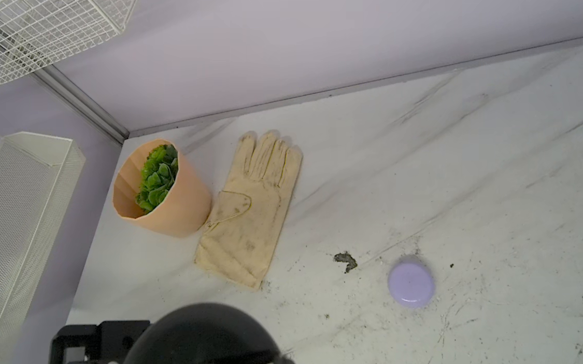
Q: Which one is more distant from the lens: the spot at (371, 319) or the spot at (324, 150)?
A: The spot at (324, 150)
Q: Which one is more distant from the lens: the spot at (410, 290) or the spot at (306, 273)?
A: The spot at (306, 273)
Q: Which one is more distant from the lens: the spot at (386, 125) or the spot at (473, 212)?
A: The spot at (386, 125)
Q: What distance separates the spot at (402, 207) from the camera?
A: Around 19.6 inches
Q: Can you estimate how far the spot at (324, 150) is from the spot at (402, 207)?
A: Around 5.9 inches
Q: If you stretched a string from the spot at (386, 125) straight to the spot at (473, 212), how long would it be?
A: Around 6.6 inches
